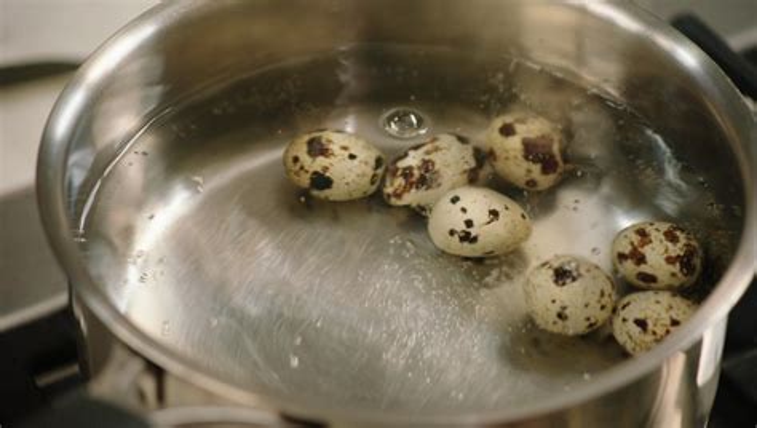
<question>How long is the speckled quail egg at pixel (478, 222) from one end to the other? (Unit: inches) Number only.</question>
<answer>1.3</answer>
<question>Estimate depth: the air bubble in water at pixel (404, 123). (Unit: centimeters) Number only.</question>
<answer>55.7</answer>
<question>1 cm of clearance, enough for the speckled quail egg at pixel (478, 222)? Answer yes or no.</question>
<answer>No</answer>
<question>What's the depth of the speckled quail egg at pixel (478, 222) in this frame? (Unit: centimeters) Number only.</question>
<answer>49.2</answer>
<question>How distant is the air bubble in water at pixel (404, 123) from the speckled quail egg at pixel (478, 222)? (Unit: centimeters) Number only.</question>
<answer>7.7</answer>
